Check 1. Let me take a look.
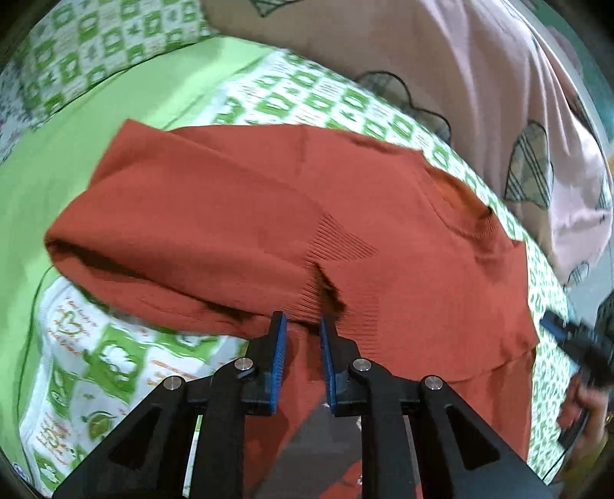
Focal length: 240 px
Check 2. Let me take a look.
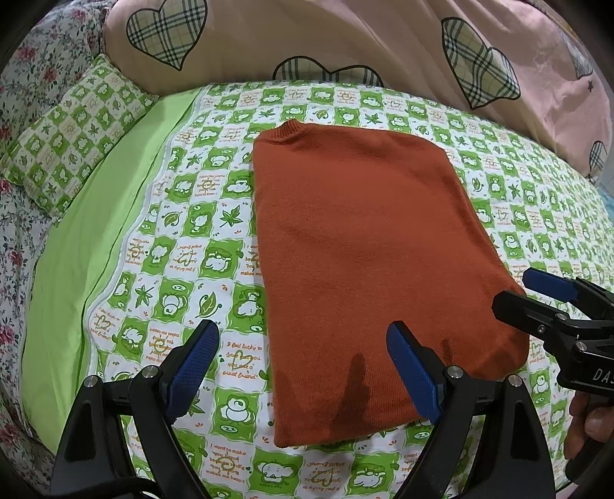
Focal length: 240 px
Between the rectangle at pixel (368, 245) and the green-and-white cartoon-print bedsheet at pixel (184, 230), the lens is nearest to the rectangle.
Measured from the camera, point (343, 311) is 161 mm away.
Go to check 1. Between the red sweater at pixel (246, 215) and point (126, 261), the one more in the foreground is point (126, 261).
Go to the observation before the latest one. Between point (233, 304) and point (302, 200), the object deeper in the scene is point (302, 200).
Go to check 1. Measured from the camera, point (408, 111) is 315 mm away.
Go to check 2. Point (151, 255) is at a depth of 225 mm.
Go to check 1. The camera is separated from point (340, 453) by 122 mm.
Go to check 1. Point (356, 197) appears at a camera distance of 210 mm.
